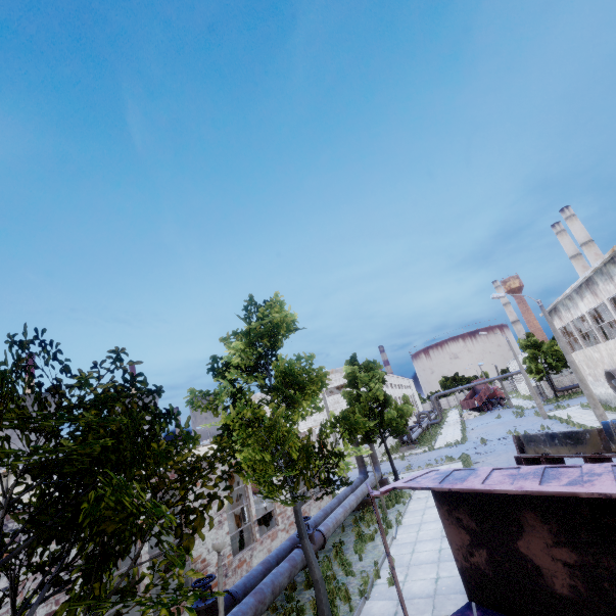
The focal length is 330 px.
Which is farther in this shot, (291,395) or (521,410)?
(521,410)

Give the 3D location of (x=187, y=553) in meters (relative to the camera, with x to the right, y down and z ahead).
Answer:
(-1.45, 2.95, 3.90)

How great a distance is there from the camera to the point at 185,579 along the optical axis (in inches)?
601

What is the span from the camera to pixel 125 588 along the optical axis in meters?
4.06

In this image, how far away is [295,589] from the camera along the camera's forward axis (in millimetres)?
11358

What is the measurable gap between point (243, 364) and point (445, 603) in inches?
336

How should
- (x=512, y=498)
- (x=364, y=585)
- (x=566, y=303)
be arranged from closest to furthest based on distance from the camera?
(x=512, y=498) → (x=364, y=585) → (x=566, y=303)

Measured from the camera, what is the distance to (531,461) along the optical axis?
11.6m

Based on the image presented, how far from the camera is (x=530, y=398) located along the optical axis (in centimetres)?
5870

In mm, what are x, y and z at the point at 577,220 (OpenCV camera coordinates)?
(53307, -17207, 64618)

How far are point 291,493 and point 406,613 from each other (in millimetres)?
3832

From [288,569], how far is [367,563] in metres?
3.44

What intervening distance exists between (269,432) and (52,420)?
19.8 ft

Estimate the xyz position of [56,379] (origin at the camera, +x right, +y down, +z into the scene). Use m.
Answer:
(-3.26, 0.94, 4.24)

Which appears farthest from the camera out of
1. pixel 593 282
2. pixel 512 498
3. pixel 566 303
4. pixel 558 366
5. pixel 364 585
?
pixel 558 366

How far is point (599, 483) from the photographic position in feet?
15.7

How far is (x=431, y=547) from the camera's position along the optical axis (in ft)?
38.7

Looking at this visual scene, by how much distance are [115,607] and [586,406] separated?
40.2 metres

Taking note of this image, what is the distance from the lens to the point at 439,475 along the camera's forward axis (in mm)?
7926

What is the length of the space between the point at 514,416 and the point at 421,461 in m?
21.4

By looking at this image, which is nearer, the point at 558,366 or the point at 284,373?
the point at 284,373

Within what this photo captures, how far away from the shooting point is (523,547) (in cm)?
677

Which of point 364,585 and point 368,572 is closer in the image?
point 364,585
